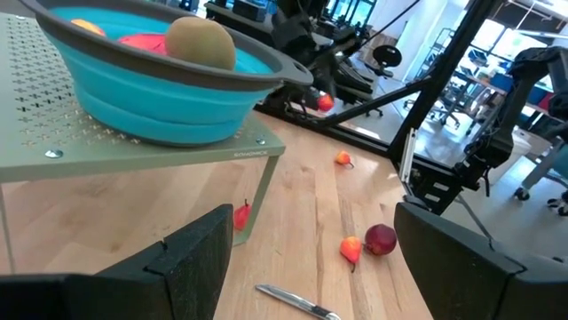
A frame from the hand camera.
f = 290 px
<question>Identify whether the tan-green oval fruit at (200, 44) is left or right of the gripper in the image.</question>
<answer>left</answer>
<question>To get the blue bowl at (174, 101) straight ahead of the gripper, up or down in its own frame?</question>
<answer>up</answer>
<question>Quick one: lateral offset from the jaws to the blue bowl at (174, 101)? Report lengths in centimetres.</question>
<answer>left: 8.5 cm</answer>
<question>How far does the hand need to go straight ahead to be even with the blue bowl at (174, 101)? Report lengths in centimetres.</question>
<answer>9.6 cm</answer>
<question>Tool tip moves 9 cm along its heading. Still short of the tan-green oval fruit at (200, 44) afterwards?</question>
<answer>yes</answer>
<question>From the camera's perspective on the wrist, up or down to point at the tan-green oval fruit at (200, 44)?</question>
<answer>up</answer>
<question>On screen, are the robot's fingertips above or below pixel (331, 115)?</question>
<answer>below</answer>
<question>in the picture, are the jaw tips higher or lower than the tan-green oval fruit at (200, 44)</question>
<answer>lower</answer>
